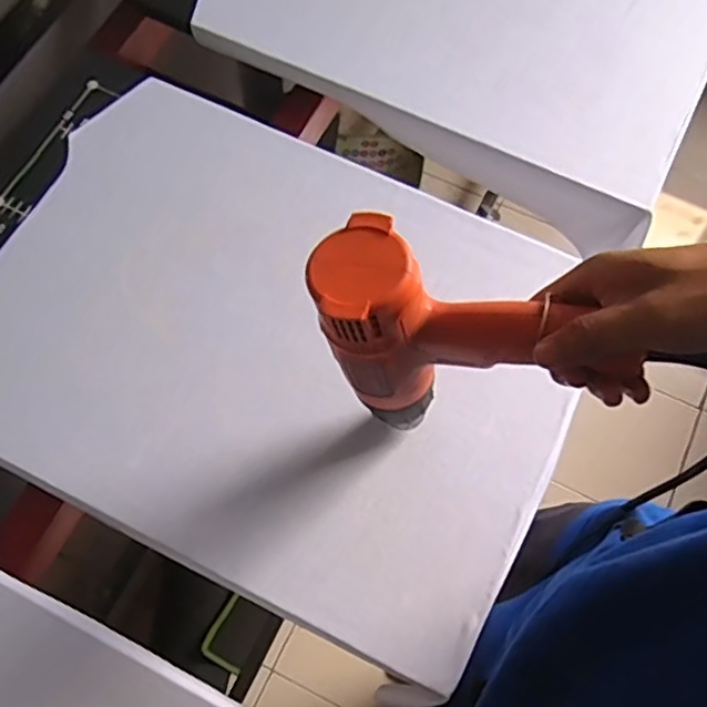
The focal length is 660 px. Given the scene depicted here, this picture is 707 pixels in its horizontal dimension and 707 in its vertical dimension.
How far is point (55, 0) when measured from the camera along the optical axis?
0.750 meters

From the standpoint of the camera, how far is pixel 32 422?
0.552m

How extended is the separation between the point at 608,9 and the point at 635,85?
97 millimetres

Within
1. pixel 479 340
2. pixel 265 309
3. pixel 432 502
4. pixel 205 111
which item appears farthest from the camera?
pixel 205 111

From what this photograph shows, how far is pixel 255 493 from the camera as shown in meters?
0.535

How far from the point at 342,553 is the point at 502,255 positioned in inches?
12.70

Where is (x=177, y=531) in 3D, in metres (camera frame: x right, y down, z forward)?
(-0.141, 0.143, 0.514)

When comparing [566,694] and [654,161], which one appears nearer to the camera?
[566,694]

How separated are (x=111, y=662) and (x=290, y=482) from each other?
192 millimetres

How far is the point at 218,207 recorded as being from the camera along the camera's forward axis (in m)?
0.653

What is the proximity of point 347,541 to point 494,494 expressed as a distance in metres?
0.128

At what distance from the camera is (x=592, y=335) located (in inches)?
13.15

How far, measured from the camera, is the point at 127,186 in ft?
2.138

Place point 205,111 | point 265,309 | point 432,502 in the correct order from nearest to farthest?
point 432,502 < point 265,309 < point 205,111

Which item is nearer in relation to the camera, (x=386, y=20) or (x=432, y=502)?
(x=432, y=502)

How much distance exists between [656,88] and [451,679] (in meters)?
0.643

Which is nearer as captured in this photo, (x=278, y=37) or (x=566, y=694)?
(x=566, y=694)

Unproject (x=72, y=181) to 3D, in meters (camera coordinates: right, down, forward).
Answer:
(-0.275, -0.167, 0.649)

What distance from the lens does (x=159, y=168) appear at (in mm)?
662

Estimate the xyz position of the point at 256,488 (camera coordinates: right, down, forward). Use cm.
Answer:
(-8.1, 11.2, 53.7)

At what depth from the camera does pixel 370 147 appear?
39.33 inches

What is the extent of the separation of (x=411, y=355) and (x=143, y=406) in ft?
0.906

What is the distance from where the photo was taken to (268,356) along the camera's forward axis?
59.1 centimetres
